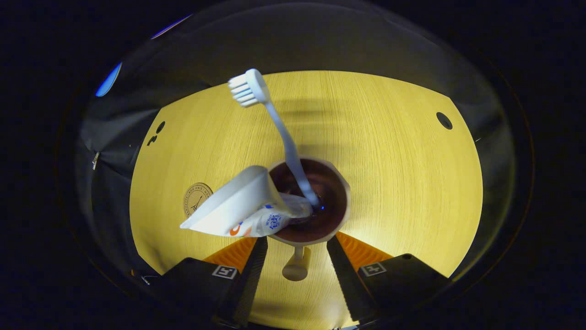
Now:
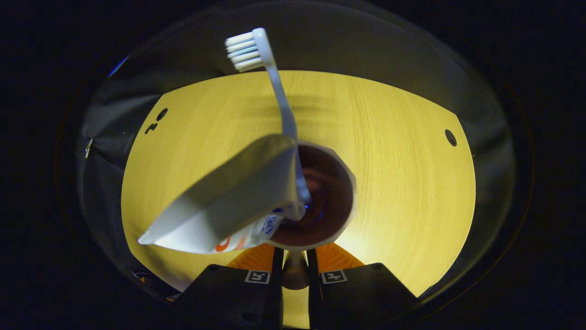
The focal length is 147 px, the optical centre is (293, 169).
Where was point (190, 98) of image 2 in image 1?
[183, 111]
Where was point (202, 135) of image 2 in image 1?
[191, 144]
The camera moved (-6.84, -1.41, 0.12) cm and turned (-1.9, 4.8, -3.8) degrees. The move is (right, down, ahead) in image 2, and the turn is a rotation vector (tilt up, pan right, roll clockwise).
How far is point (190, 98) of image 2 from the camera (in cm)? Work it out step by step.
Same point in image 1: (183, 111)
Lens distortion: too large to triangulate
Depth ≈ 28.8 cm
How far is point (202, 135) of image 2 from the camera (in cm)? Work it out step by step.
Same point in image 1: (191, 144)
Lens distortion: too large to triangulate
Depth ≈ 25.1 cm
